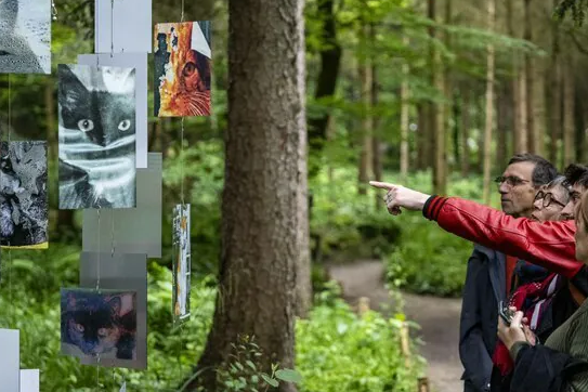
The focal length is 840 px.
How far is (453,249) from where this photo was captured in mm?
19109

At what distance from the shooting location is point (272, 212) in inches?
259

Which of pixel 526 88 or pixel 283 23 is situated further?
pixel 526 88

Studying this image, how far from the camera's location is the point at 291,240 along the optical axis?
6.66 metres

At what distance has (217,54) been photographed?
16615 millimetres

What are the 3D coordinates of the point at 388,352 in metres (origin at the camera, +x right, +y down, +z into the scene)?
(1.09, 1.82, 9.77)

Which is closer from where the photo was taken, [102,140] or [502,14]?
[102,140]

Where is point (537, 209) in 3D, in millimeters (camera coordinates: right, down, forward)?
(1207, 67, 4176)

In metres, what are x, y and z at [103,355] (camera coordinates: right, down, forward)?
(-0.83, 0.69, 3.66)

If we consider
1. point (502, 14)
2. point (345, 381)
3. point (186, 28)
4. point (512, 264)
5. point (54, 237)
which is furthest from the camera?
point (502, 14)

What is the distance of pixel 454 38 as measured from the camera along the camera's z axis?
63.1 ft

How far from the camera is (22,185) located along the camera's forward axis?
3.66 meters

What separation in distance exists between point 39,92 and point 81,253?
61.3ft

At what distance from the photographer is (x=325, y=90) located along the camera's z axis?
1800 centimetres

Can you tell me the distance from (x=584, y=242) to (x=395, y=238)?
1885 cm

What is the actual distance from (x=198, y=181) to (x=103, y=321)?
40.8 ft

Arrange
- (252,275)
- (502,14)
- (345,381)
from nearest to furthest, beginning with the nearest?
(252,275) < (345,381) < (502,14)

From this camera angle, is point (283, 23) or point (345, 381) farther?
point (345, 381)

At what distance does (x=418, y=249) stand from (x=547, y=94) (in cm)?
1939

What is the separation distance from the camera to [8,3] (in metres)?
3.55

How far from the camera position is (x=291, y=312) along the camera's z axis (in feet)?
21.8

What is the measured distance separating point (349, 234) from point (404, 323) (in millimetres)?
10702

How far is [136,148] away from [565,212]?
78.3 inches
